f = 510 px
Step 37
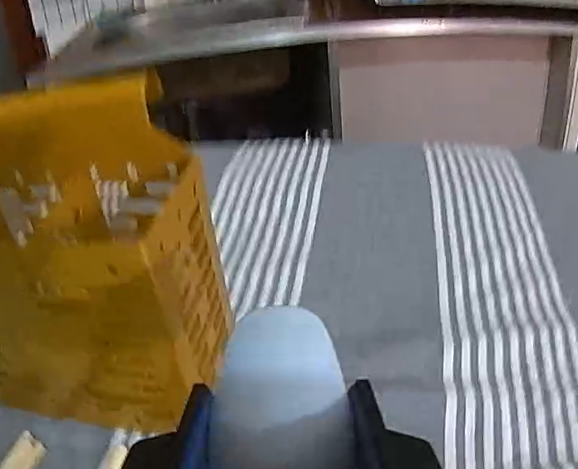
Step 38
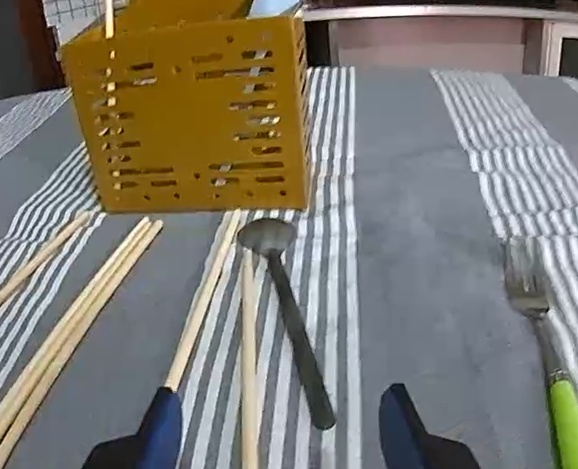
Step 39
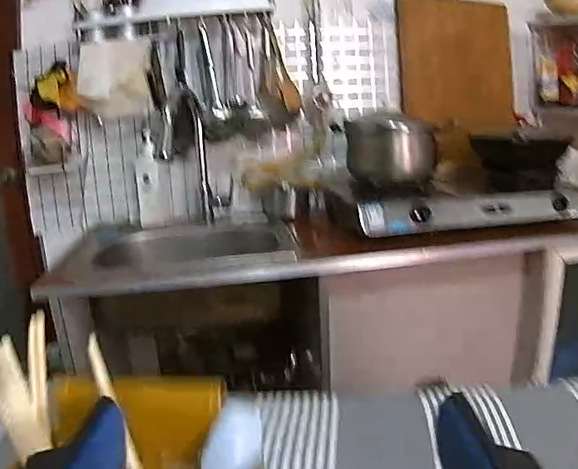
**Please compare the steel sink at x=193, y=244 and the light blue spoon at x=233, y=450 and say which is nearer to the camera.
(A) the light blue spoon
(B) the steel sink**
A

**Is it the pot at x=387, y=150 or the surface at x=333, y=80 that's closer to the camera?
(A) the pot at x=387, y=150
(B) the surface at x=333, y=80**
A

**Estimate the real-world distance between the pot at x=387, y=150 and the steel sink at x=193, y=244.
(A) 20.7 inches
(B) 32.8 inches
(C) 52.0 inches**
A

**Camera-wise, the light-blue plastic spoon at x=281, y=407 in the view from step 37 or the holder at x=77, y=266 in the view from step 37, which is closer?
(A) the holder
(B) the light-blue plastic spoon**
B

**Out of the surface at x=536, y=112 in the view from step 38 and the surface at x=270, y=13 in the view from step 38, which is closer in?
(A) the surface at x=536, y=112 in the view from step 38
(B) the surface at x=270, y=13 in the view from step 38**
B

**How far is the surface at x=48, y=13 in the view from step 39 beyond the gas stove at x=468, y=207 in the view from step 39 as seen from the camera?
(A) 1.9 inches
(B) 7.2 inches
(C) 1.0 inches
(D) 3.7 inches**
B

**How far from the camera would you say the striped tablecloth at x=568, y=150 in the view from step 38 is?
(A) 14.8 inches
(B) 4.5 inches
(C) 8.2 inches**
A

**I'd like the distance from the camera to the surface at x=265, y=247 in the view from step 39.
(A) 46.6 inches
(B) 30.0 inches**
A

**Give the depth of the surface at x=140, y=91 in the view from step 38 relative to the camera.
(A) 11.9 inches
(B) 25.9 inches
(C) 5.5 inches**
A

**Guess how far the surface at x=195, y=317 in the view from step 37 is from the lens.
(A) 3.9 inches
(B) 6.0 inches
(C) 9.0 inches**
C

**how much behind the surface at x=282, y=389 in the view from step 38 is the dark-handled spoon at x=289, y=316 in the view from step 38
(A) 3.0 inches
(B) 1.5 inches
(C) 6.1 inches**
B

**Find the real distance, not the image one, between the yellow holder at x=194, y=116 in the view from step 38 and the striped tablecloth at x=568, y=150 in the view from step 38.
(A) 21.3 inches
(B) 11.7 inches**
B

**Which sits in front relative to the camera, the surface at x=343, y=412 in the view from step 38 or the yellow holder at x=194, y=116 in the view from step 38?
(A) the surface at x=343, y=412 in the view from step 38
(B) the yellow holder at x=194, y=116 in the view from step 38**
A

